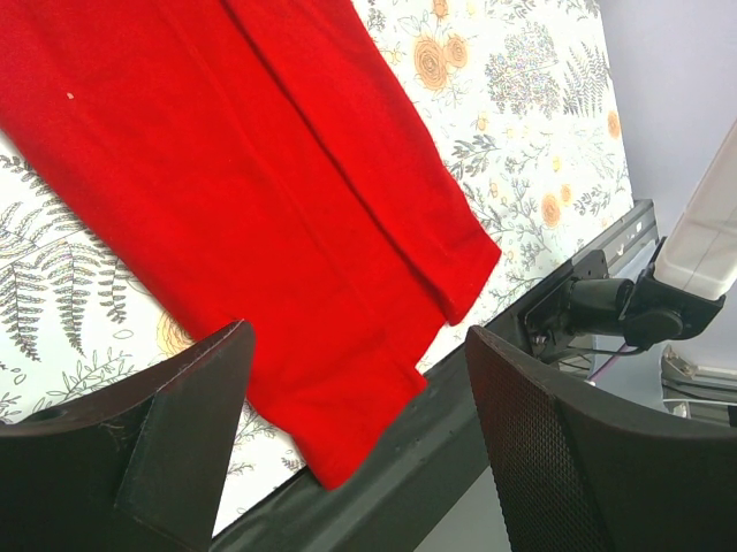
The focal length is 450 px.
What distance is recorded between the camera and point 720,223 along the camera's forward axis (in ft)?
1.12

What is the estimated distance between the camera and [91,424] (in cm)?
6.7

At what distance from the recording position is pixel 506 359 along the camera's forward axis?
109mm

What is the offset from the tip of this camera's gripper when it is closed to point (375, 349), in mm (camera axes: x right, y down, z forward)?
(13, 32, 182)

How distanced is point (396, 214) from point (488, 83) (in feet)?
0.62

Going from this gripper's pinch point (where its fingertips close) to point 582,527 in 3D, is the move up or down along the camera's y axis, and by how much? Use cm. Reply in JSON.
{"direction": "down", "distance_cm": 2.1}

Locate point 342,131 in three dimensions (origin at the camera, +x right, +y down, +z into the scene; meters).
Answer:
(-0.012, -0.103, 0.313)

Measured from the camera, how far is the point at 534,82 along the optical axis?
1.582 ft

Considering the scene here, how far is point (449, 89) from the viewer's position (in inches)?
15.48

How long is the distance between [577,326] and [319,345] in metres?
0.33

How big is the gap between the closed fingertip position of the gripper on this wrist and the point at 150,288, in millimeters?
140

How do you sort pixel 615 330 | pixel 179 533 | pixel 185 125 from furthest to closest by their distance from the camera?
1. pixel 615 330
2. pixel 185 125
3. pixel 179 533

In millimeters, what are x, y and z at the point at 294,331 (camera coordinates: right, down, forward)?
(-41, 33, 288)

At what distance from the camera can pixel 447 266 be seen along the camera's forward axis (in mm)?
376

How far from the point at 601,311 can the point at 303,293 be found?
33.9cm

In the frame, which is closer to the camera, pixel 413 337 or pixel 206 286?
pixel 206 286

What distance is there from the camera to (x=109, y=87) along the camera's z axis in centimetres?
22.1

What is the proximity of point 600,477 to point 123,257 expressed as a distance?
0.748 ft

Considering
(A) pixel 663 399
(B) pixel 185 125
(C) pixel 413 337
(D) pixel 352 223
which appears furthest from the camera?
(A) pixel 663 399

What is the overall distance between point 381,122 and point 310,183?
8.1cm

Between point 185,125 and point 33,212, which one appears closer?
point 33,212

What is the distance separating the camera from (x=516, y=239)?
0.46m

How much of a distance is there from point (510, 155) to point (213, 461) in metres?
0.42

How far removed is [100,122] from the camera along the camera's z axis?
21.9 cm

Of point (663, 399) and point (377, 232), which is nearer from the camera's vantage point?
point (377, 232)

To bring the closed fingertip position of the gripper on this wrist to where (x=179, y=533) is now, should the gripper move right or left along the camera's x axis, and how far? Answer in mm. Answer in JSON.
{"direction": "left", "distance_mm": 36}

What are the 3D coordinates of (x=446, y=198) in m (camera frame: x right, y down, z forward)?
(0.073, -0.068, 0.378)
